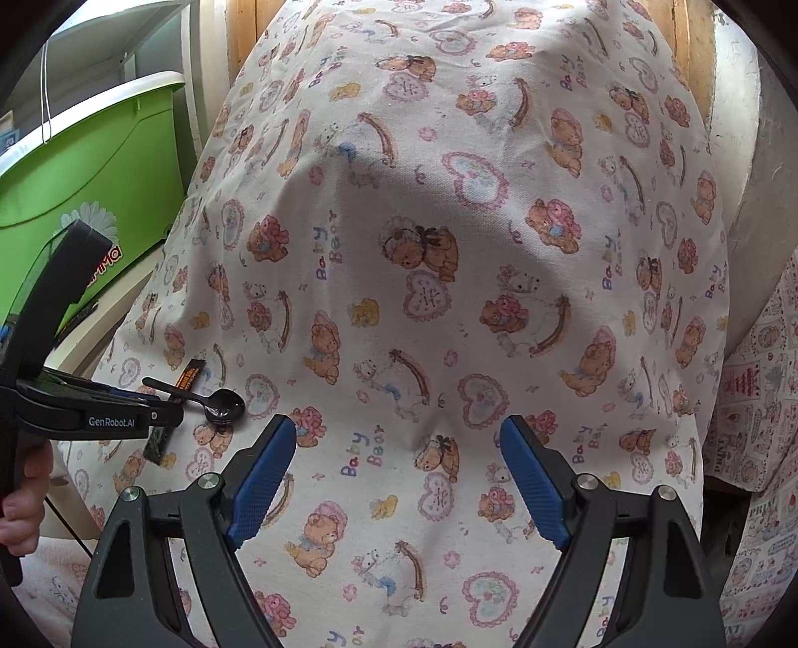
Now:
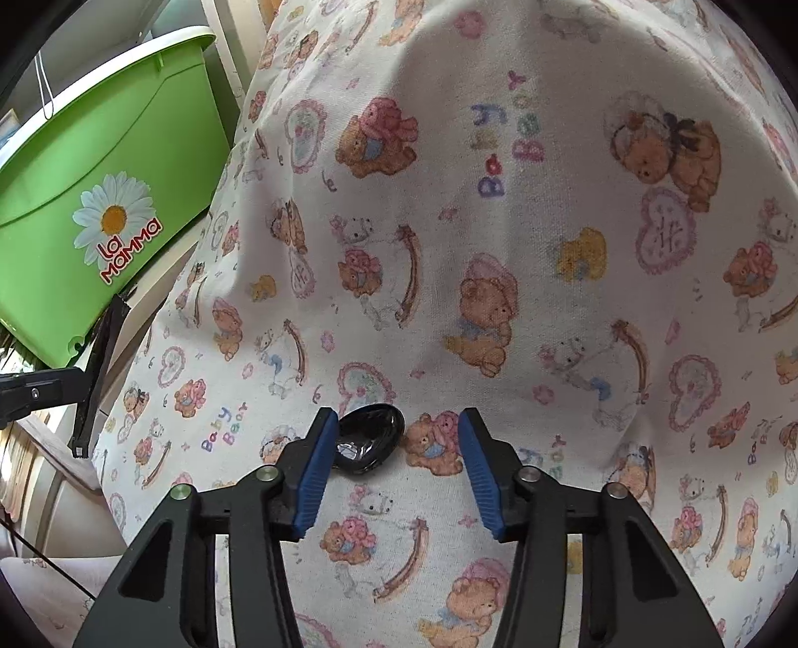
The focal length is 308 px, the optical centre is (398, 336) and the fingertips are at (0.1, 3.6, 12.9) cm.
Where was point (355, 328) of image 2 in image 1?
[256, 351]
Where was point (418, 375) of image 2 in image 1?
[292, 383]
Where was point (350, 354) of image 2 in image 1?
[253, 368]
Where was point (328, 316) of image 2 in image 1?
[241, 343]
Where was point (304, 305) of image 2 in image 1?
[226, 335]
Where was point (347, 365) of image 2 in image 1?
[251, 376]
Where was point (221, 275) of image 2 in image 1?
[172, 308]
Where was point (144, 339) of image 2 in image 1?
[107, 349]
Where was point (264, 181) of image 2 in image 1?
[206, 246]
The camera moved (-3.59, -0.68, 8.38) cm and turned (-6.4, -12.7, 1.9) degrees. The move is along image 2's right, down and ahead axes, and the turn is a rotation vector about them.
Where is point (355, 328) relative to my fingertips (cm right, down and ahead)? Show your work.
In image 1: (256, 351)
Lens distortion: too large to triangulate
Estimated depth: about 14.7 cm
Right of the camera = (x - centre x) * depth / focal length = (355 - 398) * 14.7 / 308 = -2.1 cm
Down from the camera = (y - centre y) * depth / focal length = (328 - 336) * 14.7 / 308 = -0.4 cm
From the fingertips = (right, down, depth) - fingertips = (-2.1, -0.4, 14.7) - (0.1, 3.6, 12.9) = (-2.2, -4.0, 1.8) cm
Between the fingers? no
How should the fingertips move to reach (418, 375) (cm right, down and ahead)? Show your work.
In image 1: (292, 383)
Lens distortion: too large to triangulate
Estimated depth: about 13.7 cm
Right of the camera = (x - centre x) * depth / focal length = (418 - 398) * 13.7 / 308 = 0.9 cm
Down from the camera = (y - centre y) * depth / focal length = (375 - 336) * 13.7 / 308 = 1.7 cm
From the fingertips = (right, down, depth) - fingertips = (0.9, 1.7, 13.7) - (0.1, 3.6, 12.9) = (0.8, -1.9, 0.8) cm
Between the fingers? maybe
